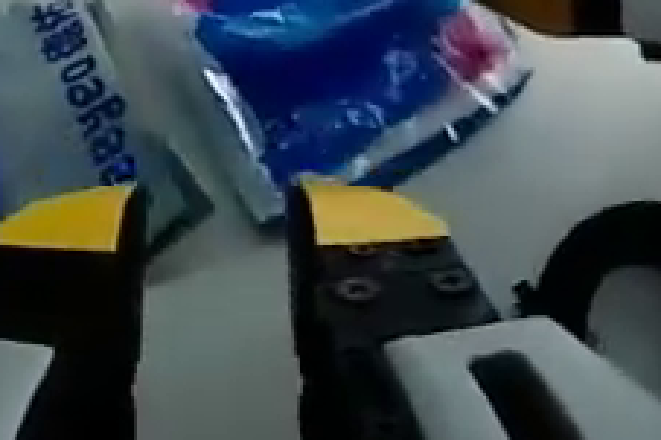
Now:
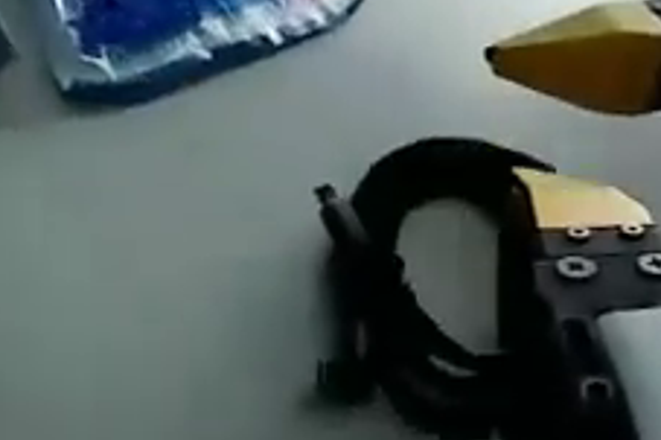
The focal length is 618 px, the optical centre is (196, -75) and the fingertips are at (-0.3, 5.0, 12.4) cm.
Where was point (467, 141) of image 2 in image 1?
[642, 204]
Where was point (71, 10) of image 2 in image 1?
[258, 145]
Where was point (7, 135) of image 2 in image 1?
[206, 275]
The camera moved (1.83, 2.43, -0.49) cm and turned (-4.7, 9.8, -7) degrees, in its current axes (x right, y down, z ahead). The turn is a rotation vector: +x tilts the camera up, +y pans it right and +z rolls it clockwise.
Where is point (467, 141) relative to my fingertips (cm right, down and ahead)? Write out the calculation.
In image 1: (642, 204)
Lens distortion: too large to triangulate
Depth by eye ≈ 20.6 cm
Right of the camera ≈ 10.2 cm
Down from the camera ≈ 8.1 cm
From the fingertips = (right, down, depth) − fingertips = (10.2, 8.1, 20.6) − (-0.3, 5.0, 12.4) = (10.5, 3.1, 8.2) cm
Is that point where the fingertips would close? no
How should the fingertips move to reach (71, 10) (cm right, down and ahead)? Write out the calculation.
In image 1: (258, 145)
Lens distortion: too large to triangulate
Depth by eye ≈ 18.1 cm
Right of the camera = (x − centre x) × depth / focal length = (71 − 196) × 18.1 / 618 = -3.7 cm
Down from the camera = (y − centre y) × depth / focal length = (10 − (-75)) × 18.1 / 618 = 2.5 cm
From the fingertips = (right, down, depth) − fingertips = (-3.7, 2.5, 18.1) − (-0.3, 5.0, 12.4) = (-3.4, -2.5, 5.7) cm
Is that point where the fingertips would close? no
